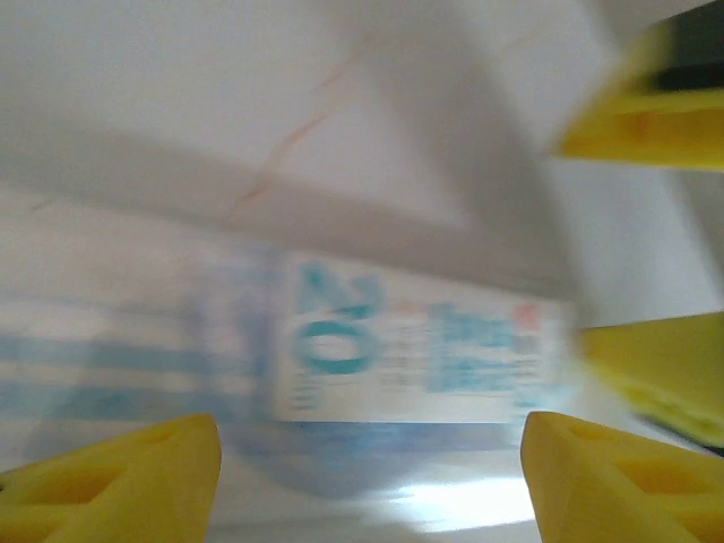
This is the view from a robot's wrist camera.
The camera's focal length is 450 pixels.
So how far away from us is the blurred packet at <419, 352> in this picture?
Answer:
15.4 centimeters
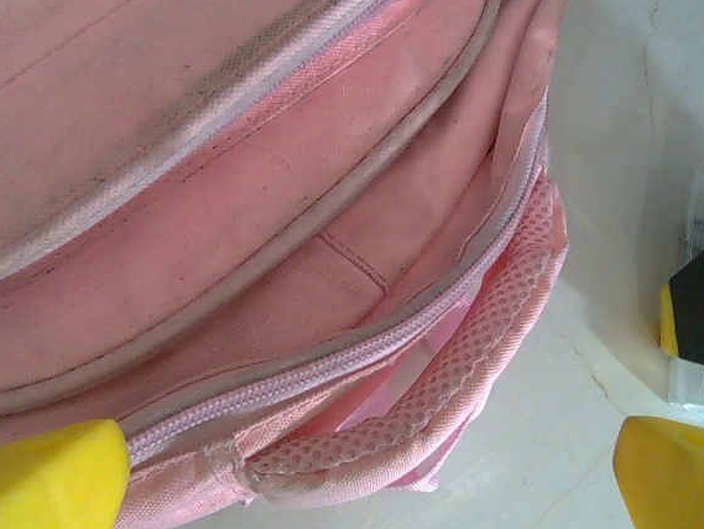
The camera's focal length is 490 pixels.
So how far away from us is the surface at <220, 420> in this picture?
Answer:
11.4 centimeters
